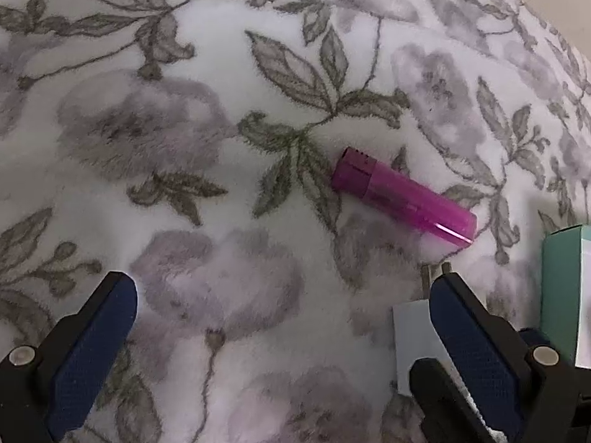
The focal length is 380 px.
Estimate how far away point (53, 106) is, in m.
0.14
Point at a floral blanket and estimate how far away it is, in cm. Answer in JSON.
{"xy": [70, 51], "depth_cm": 15.4}
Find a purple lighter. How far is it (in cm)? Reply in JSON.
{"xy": [359, 174], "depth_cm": 16.4}
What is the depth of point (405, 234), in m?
0.17
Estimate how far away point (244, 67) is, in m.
0.18
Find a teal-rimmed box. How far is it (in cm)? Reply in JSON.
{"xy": [586, 312], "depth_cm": 19.2}
